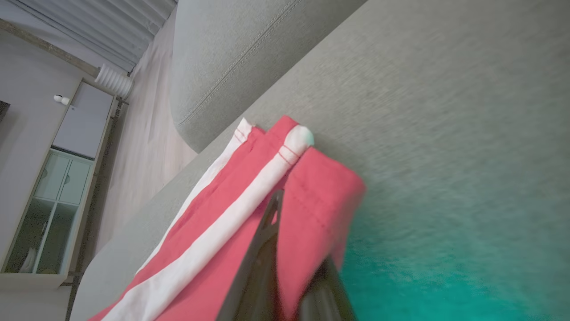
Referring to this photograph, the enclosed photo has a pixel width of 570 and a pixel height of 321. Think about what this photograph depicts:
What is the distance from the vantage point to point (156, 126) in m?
1.59

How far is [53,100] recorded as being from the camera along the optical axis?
7.226 ft

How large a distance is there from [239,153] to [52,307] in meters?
2.39

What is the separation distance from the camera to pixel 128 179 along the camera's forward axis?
5.365 feet

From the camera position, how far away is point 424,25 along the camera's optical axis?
11.7cm

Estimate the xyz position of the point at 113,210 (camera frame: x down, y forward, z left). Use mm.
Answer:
(247, 1657, 1323)

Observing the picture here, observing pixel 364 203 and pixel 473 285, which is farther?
pixel 364 203

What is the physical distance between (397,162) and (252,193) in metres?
0.07

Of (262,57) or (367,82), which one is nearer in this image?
(367,82)

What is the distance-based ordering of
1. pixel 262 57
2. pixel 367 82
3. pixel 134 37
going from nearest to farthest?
pixel 367 82, pixel 262 57, pixel 134 37

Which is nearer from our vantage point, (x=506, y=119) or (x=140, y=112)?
(x=506, y=119)

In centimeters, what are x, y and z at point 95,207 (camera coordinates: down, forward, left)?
(28.4, 206.7, 183.3)

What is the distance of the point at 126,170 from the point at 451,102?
2.15 meters

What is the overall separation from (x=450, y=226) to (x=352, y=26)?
0.531ft

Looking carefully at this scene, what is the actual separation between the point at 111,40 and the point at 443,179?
410.2 cm

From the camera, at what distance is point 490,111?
8.3 cm

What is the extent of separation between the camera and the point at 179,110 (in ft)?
1.40

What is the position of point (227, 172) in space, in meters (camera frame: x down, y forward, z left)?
(-0.005, 0.176, 0.047)

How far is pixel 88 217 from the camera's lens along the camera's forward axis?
199.6 cm

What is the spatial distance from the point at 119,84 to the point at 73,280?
7.260 ft

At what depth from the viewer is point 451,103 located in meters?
0.09

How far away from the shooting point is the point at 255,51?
0.34m

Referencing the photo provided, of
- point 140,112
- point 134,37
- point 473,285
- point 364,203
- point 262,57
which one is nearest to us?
point 473,285
